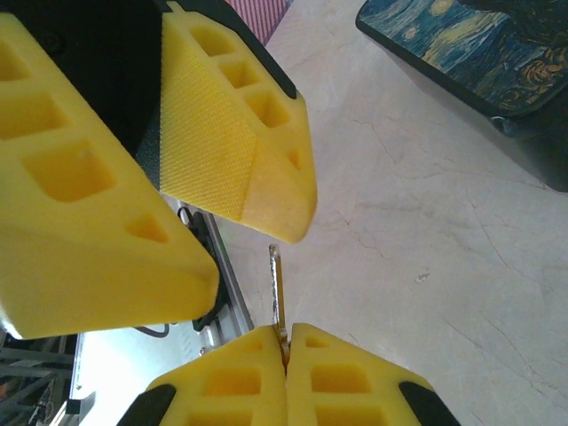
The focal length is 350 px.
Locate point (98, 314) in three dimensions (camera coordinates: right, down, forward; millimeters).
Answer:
(-32, 17, 60)

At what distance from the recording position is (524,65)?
0.150 metres

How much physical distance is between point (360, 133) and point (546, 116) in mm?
208

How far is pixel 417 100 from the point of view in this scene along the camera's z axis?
30.3cm

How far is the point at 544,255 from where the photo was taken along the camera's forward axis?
19.4 centimetres

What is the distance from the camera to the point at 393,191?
0.953ft

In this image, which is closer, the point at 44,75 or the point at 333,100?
the point at 44,75

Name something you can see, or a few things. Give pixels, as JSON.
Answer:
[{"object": "key", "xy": [277, 288]}]

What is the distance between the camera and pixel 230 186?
97 millimetres

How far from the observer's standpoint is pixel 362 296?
0.278m

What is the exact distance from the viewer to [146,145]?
11.7 cm

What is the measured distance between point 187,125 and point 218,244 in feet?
1.320

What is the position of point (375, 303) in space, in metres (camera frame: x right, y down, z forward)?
(0.073, 0.069, 0.266)

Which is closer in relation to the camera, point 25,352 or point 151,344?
point 151,344

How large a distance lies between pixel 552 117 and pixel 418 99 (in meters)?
0.170

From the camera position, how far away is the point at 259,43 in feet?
0.335

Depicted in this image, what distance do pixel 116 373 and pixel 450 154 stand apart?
2.140ft

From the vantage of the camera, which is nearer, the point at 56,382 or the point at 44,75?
the point at 44,75
